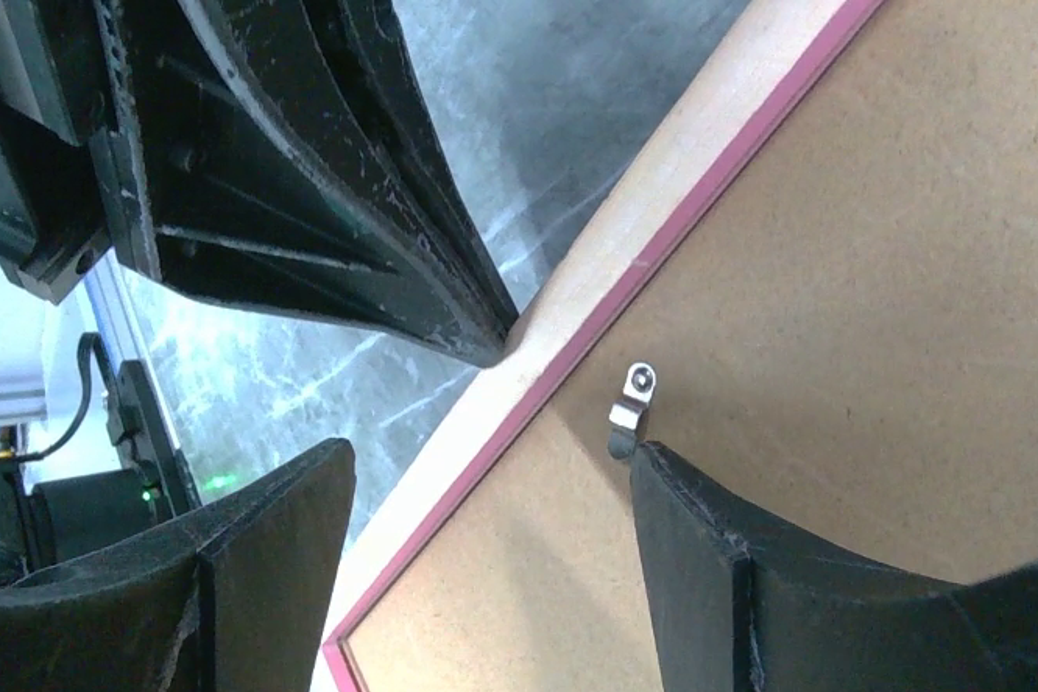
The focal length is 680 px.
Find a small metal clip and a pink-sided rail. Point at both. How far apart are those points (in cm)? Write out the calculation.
Small metal clip: pixel (628, 416), depth: about 15.3 cm
Pink-sided rail: pixel (624, 289), depth: about 14.9 cm
Offset across the image: about 2.8 cm
Depth offset = 15.3 - 14.9 = 0.4 cm
Straight-line distance = sqrt(offset across the image^2 + depth offset^2) = sqrt(2.8^2 + 0.4^2) = 2.8 cm
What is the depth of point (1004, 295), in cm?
10.6
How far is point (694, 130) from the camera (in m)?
0.129
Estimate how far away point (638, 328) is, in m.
0.153
